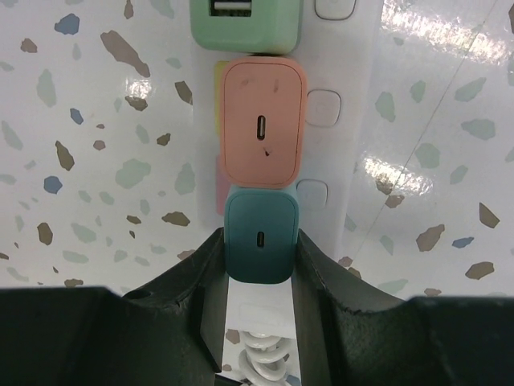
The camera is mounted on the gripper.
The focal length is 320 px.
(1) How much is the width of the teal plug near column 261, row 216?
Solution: Just about 2.7 centimetres.
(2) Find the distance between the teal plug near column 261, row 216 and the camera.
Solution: Close to 11.5 centimetres.
